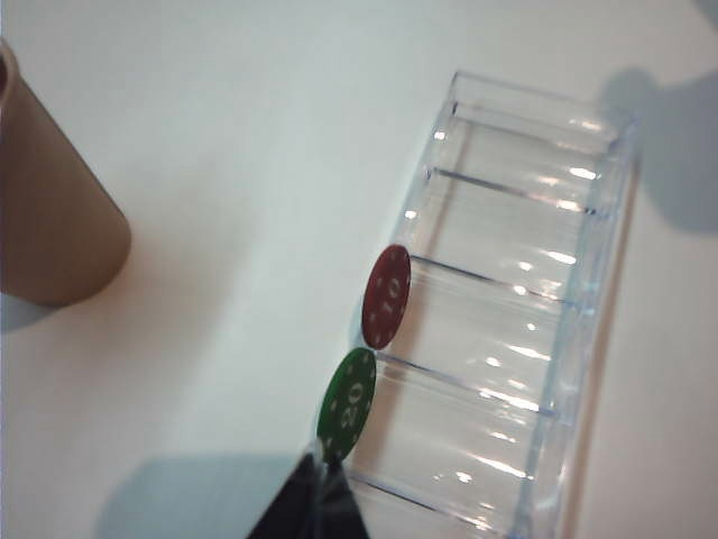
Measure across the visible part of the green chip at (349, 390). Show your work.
Real span ≈ 3.4 cm
Edges: (332, 454), (362, 348)
Apparent span = √((362 − 332)² + (454 − 348)²) = 110 px
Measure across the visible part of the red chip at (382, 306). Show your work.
Real span ≈ 3.6 cm
Edges: (373, 345), (398, 245)
Apparent span = √((398 − 373)² + (345 − 245)²) = 103 px
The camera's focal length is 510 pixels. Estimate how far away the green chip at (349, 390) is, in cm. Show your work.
Depth = focal length × real span ÷ apparent span = 510 × 3.4 ÷ 110 = 15.8 cm
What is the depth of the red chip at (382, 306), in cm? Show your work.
Depth = focal length × real span ÷ apparent span = 510 × 3.6 ÷ 103 = 17.8 cm
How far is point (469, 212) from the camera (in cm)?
21.5
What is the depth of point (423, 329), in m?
0.197
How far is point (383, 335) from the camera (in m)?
0.180
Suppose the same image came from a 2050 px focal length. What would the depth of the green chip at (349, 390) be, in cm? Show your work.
Depth = focal length × real span ÷ apparent span = 2050 × 3.4 ÷ 110 = 63.4 cm
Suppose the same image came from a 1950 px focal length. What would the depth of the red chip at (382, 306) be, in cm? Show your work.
Depth = focal length × real span ÷ apparent span = 1950 × 3.6 ÷ 103 = 68.2 cm
